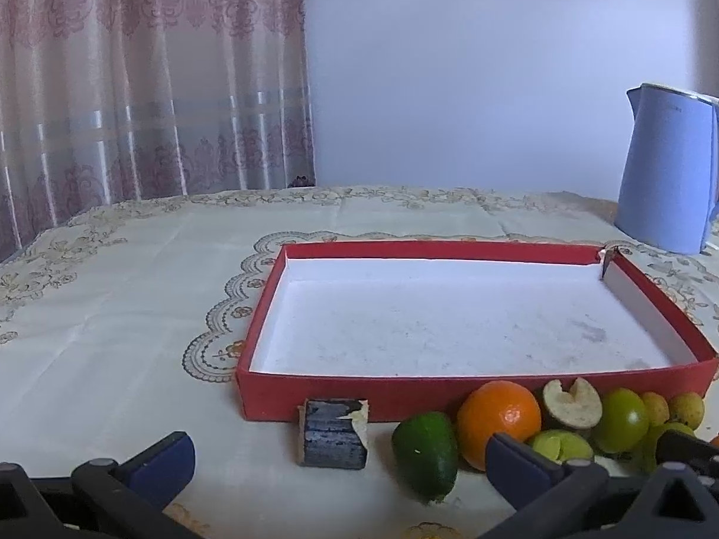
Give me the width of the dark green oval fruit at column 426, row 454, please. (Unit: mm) Close to 29 mm.
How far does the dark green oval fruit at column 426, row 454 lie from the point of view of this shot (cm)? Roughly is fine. It's 19 cm away.
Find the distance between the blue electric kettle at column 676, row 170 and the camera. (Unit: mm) 432 mm, roughly.
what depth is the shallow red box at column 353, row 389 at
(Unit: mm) That's 222 mm.
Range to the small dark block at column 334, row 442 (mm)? Close to 196 mm.
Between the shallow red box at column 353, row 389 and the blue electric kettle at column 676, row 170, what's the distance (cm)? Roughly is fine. approx 54 cm
